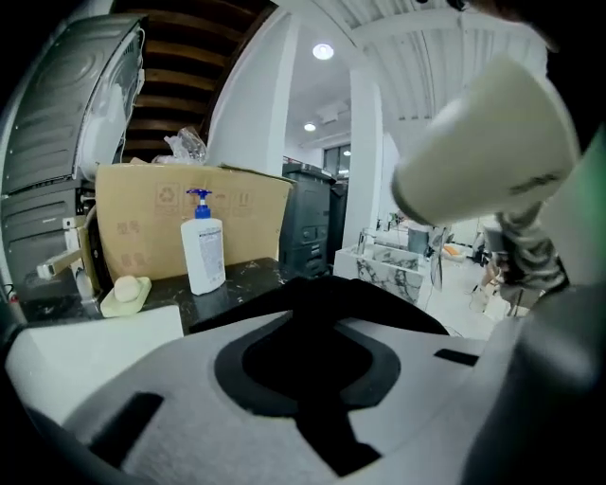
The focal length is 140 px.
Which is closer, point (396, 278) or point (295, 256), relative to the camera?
point (396, 278)

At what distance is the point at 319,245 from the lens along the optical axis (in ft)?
3.94

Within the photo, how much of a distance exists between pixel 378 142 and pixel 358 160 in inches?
9.75

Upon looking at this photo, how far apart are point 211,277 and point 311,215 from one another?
2.957 feet

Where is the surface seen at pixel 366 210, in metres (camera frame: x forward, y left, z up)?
(1.147, -0.539, 0.265)

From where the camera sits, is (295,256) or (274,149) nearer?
(274,149)

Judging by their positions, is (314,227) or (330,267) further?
(330,267)

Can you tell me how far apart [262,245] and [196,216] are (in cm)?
25.0

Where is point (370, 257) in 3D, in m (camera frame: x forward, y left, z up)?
(1.031, -0.512, -0.120)

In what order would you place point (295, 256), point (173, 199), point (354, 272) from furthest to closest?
point (295, 256)
point (354, 272)
point (173, 199)

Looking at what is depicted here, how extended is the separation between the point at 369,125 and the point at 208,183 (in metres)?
1.40

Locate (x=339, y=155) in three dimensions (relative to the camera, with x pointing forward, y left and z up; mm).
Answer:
(5150, -1431, 3464)

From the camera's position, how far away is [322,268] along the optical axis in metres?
1.30

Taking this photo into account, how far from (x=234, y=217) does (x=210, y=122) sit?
2.08 metres

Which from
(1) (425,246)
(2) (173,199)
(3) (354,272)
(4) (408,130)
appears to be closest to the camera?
(2) (173,199)

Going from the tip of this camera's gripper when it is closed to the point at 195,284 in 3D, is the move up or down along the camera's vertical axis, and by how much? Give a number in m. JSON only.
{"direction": "down", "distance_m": 0.030}

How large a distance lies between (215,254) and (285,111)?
2.725 ft

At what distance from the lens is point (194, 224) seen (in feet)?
0.71

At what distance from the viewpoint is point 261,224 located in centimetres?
43.1

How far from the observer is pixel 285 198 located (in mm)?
465

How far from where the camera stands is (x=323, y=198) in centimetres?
114.0

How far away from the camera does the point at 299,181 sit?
3.047 feet

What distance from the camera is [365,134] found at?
1030 millimetres

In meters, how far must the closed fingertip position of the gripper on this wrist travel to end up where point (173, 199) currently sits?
0.35

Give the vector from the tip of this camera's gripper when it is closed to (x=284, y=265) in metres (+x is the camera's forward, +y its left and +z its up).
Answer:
(0.314, 0.067, -0.020)

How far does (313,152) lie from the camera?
206.77 inches

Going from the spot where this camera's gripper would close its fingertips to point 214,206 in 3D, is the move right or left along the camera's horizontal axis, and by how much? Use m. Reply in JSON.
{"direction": "left", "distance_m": 0.224}
